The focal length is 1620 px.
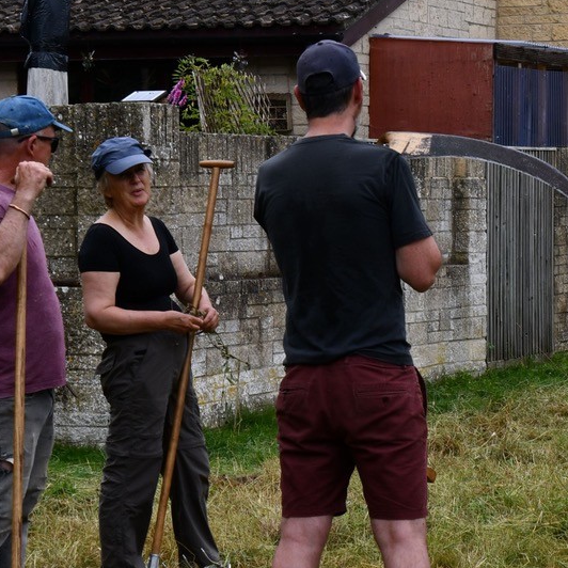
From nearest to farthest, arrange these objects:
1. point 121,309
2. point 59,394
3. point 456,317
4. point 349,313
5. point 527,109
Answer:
point 349,313, point 121,309, point 59,394, point 456,317, point 527,109

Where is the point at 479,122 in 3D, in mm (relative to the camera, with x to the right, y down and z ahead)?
(1791, -1478, 14794)

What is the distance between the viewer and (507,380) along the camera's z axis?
42.2 feet

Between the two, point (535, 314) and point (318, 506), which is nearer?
point (318, 506)

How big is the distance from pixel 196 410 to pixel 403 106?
9105mm

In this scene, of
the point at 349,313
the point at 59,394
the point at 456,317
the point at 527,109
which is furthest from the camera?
the point at 527,109

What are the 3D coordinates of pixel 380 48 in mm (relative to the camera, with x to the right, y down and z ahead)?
(926, -2254, 15519)

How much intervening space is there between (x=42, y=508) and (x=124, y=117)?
2.50 metres

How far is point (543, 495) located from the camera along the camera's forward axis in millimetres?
7936

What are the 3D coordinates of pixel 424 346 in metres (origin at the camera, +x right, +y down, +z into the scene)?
(1.09, 0.48, 12.49)

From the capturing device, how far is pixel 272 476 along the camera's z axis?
8.64 metres

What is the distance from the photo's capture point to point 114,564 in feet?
20.5

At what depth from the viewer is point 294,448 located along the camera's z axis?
4859 millimetres

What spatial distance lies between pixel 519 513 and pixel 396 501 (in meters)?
3.06

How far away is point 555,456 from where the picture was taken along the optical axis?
9.25 meters

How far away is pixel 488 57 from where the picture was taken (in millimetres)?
14766

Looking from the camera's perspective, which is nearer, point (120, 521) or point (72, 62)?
point (120, 521)

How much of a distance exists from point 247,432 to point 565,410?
2393 millimetres

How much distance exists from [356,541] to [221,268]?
3538 mm

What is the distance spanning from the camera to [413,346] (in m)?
12.2

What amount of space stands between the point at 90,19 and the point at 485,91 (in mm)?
4006

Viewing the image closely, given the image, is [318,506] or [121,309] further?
[121,309]

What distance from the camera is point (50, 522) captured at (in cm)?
752
